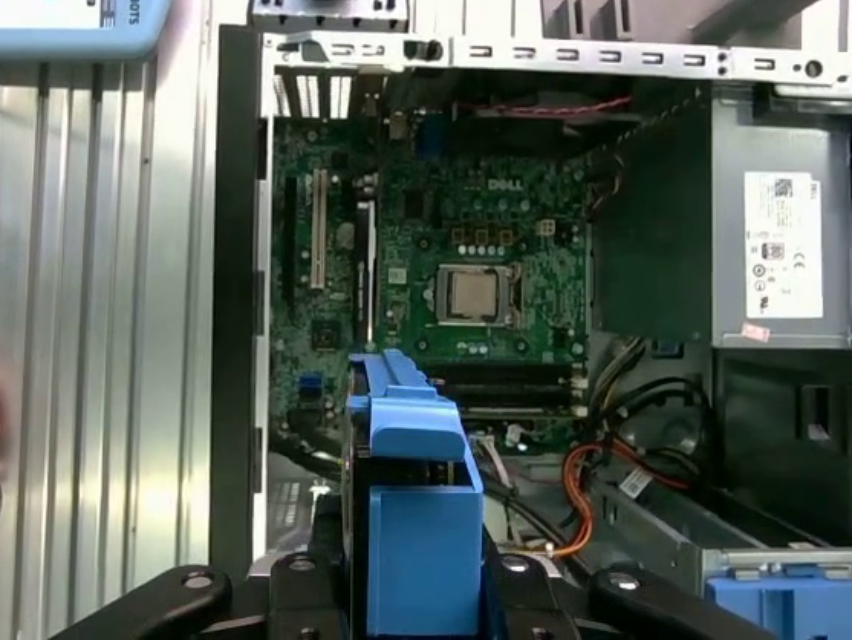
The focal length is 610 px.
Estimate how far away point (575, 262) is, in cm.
45.8
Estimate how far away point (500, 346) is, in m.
0.453
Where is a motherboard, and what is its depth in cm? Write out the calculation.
Pixel: (442, 253)
Edges: (429, 118), (429, 374)
Size in pixels = 374 - 118 = 256 px
Real size ≈ 18.3 cm
Distance from the camera = focal length * real size / size in pixels = 610 * 18.3 / 256 = 43.6 cm
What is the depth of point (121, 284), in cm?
45.7
